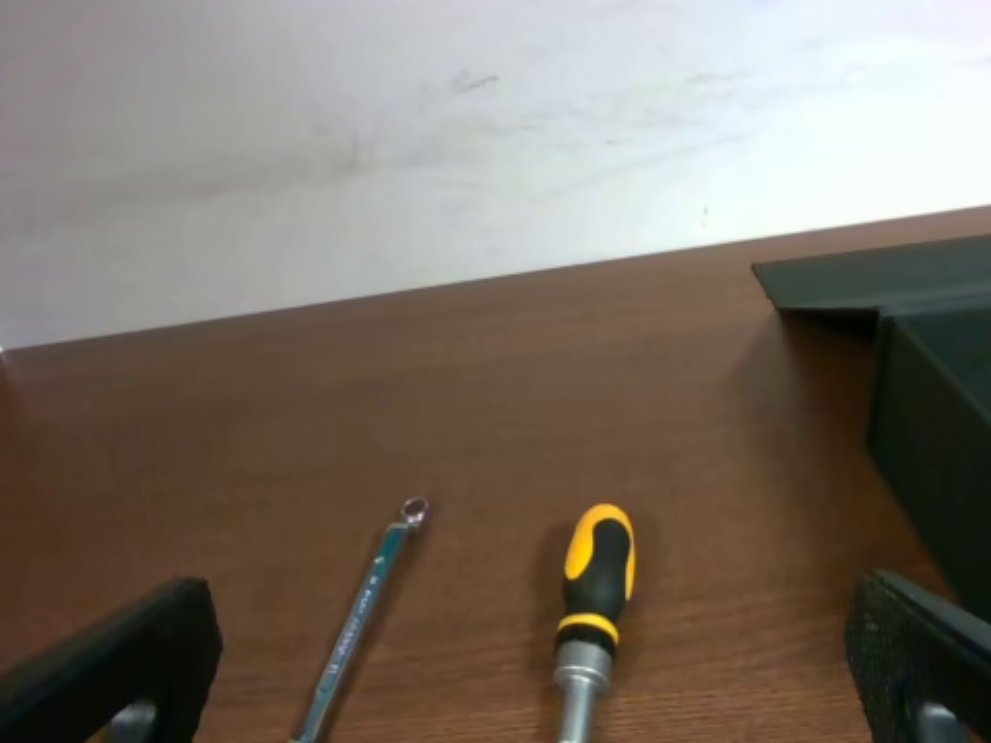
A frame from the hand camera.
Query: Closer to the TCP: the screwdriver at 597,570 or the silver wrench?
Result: That's the screwdriver.
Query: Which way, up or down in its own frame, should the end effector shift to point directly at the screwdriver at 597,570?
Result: The gripper should go down.
